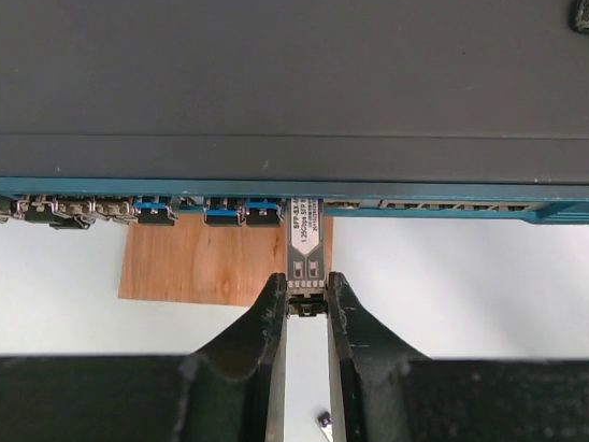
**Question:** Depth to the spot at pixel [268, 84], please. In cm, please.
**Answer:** 14.9 centimetres

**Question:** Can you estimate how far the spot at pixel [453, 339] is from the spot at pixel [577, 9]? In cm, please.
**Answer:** 34.4 centimetres

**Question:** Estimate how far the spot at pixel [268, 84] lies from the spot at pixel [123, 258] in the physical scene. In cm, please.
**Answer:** 36.8 centimetres

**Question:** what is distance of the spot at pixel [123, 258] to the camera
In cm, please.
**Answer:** 45.9 centimetres

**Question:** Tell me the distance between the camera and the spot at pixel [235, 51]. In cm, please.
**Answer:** 15.2 centimetres

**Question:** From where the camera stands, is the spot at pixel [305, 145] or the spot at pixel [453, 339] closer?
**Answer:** the spot at pixel [305, 145]

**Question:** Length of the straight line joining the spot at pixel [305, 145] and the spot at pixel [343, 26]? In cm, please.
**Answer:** 4.7 centimetres

